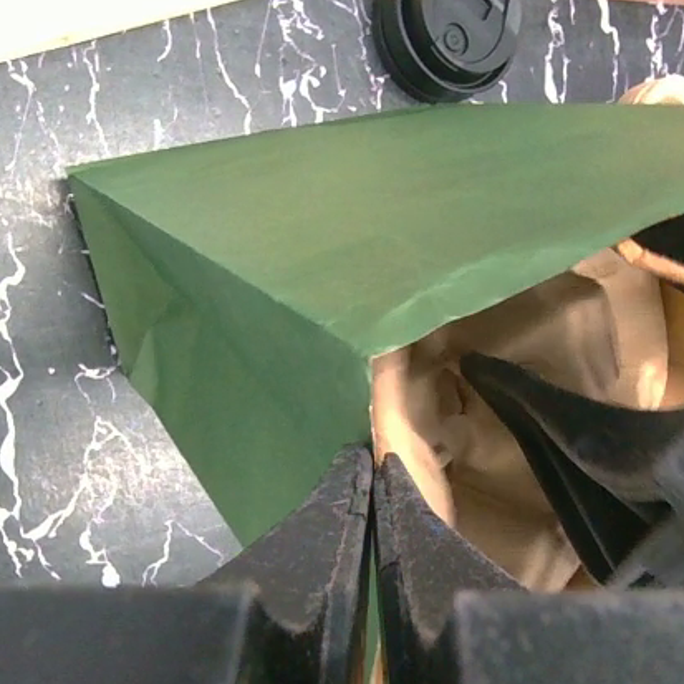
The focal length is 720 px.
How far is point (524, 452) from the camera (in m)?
0.205
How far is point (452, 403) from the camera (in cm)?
22.6
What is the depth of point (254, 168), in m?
0.282
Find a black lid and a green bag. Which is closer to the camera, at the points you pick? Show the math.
Black lid: at (444, 9), depth ≈ 40.5 cm
Green bag: at (298, 245), depth ≈ 18.7 cm
Comparison: 18.7 < 40.5
Answer: green bag
